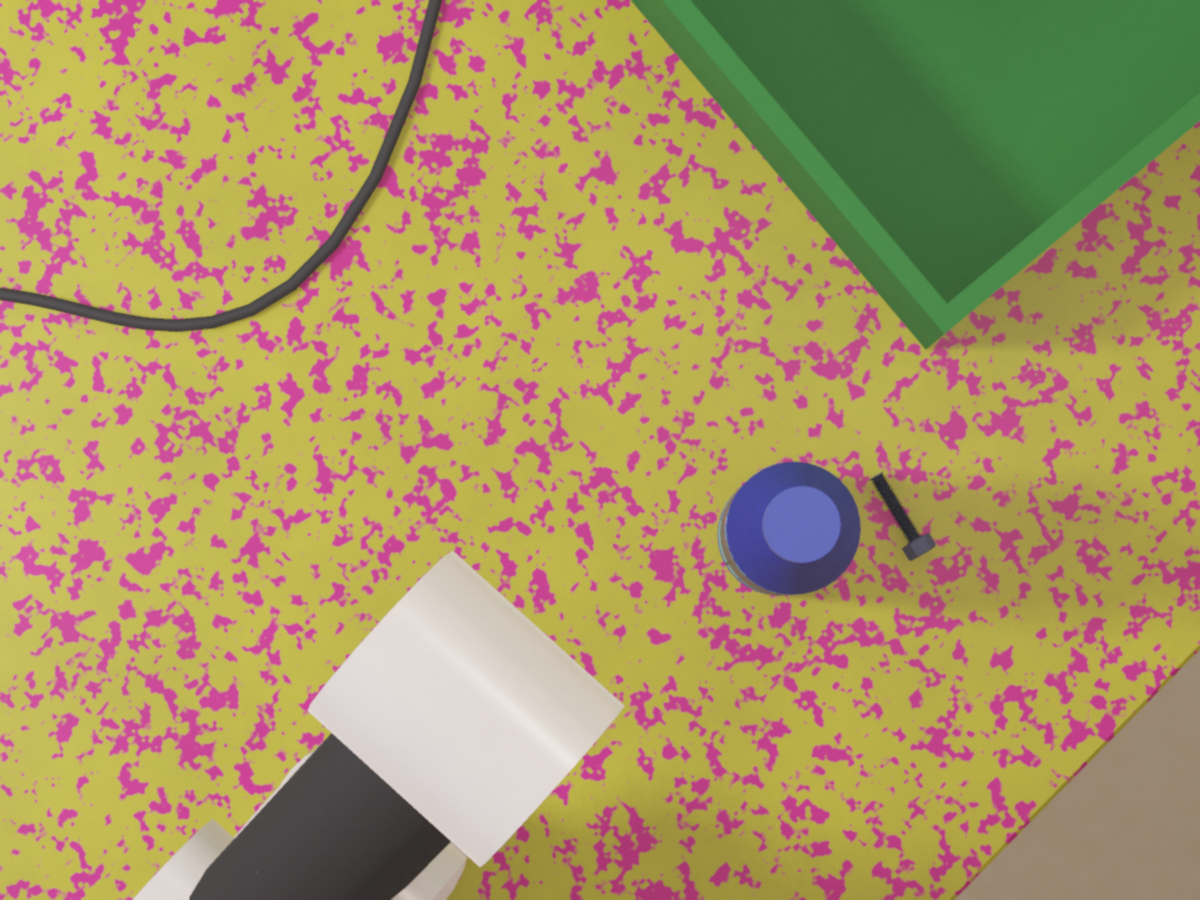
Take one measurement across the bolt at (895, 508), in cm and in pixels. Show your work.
Real size ≈ 4.1 cm
Opposite edges: (876, 475), (922, 553)
Apparent size = sqrt((922 - 876)^2 + (553 - 475)^2) = 91 px
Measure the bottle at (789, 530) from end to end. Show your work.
Real size ≈ 5.4 cm
Opposite edges: (743, 484), (837, 578)
Apparent size = sqrt((837 - 743)^2 + (578 - 484)^2) = 133 px
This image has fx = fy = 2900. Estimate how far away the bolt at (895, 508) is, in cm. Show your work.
Distance = focal length * real size / apparent size = 2900 * 4.1 / 91 = 130.7 cm
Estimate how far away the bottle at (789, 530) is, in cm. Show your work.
Distance = focal length * real size / apparent size = 2900 * 5.4 / 133 = 117.7 cm
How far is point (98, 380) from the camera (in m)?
1.309
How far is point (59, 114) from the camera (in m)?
1.316
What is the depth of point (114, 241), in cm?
131.3
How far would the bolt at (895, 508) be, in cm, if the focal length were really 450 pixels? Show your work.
Distance = focal length * real size / apparent size = 450 * 4.1 / 91 = 20.3 cm
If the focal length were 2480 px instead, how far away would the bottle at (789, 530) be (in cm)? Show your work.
Distance = focal length * real size / apparent size = 2480 * 5.4 / 133 = 100.7 cm
